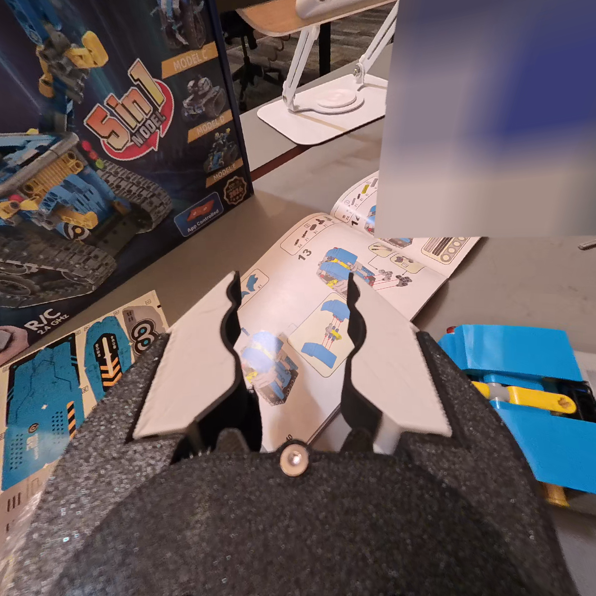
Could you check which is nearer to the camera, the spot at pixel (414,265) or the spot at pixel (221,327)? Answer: The spot at pixel (221,327)
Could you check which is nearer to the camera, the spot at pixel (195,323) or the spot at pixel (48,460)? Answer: The spot at pixel (195,323)
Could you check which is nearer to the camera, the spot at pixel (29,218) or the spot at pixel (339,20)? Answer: The spot at pixel (29,218)
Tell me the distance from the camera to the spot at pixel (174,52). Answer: 16.7 centimetres
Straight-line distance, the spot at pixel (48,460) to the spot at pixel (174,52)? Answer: 28.0 centimetres
